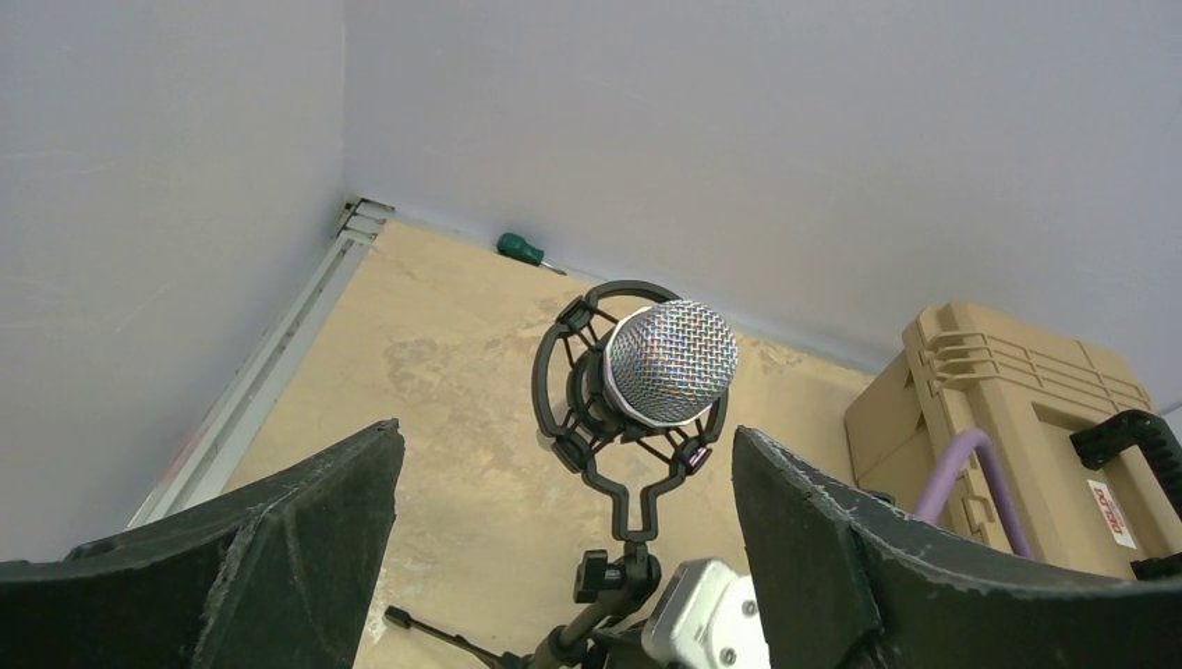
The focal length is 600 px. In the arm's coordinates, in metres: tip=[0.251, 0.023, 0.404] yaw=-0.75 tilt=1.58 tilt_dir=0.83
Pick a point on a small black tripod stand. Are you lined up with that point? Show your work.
Small black tripod stand: at (618, 584)
Where the gripper would land if lowered straight down: below the image
Offset right in the image ≈ 0.051 m
Offset up in the image ≈ 0.010 m
Image right, in the arm's axes = (cos(yaw), sin(yaw)) = (cos(-0.75), sin(-0.75)) = (0.732, -0.682)
Image up, in the arm's axes = (-sin(yaw), cos(yaw)) = (0.682, 0.732)
Move = offset right × image right + offset up × image up = 0.051 × (0.732, -0.682) + 0.010 × (0.682, 0.732) = (0.044, -0.027) m
Target = tip + move = (0.251, 0.023) + (0.044, -0.027) = (0.295, -0.004) m
Distance to move = √(0.044² + (-0.027)²) = 0.052 m
Lined up (within 0.02 m)? 0.052 ≥ 0.02, so no
